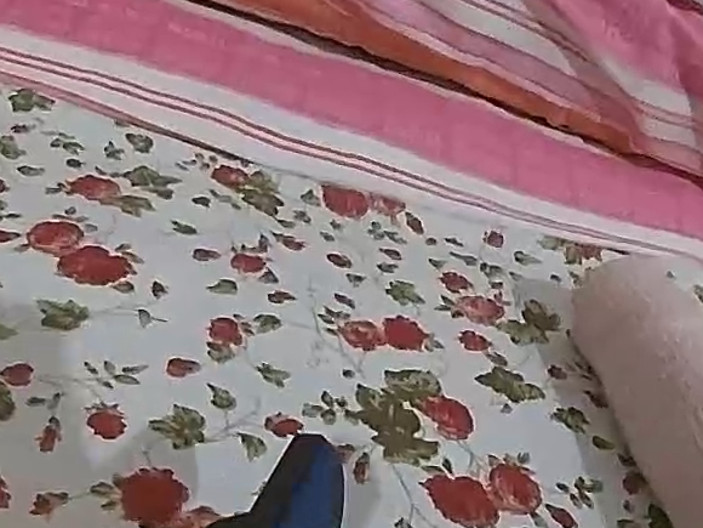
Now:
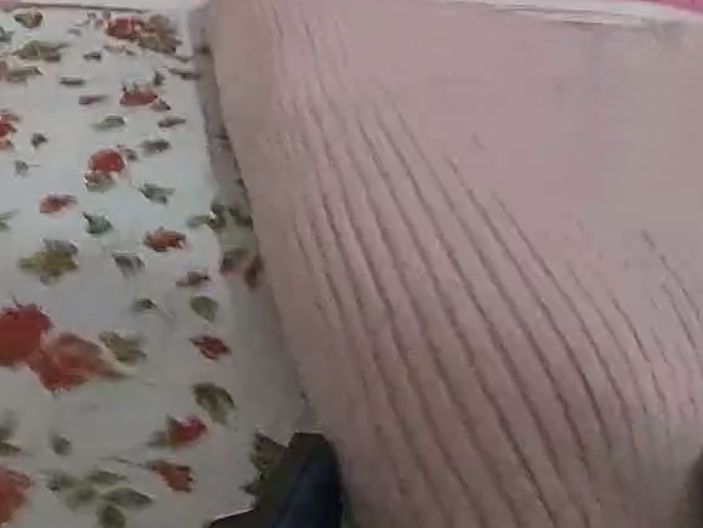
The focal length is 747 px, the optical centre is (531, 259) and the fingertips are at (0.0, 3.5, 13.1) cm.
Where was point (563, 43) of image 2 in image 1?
[608, 267]
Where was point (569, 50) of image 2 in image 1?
[612, 274]
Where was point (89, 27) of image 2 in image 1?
[196, 166]
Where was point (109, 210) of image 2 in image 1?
[231, 384]
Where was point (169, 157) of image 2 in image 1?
[281, 336]
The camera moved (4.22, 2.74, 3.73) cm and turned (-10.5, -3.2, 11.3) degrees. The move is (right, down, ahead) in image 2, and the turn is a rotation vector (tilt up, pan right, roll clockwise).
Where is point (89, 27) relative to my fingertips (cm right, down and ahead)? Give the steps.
In image 1: (196, 166)
Lens distortion: too large to triangulate
Depth ≈ 25.5 cm
Right of the camera ≈ -18.0 cm
Down from the camera ≈ -9.5 cm
From the fingertips = (right, down, depth) − fingertips = (-18.0, -9.5, 25.5) − (0.0, 3.5, 13.1) = (-18.0, -13.0, 12.4) cm
Would the fingertips close on that exact spot? no
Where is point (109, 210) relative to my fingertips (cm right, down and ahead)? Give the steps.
In image 1: (231, 384)
Lens distortion: too large to triangulate
Depth ≈ 17.9 cm
Right of the camera ≈ -11.4 cm
Down from the camera ≈ -1.3 cm
From the fingertips = (right, down, depth) − fingertips = (-11.4, -1.3, 17.9) − (0.0, 3.5, 13.1) = (-11.4, -4.8, 4.8) cm
Would the fingertips close on that exact spot? no
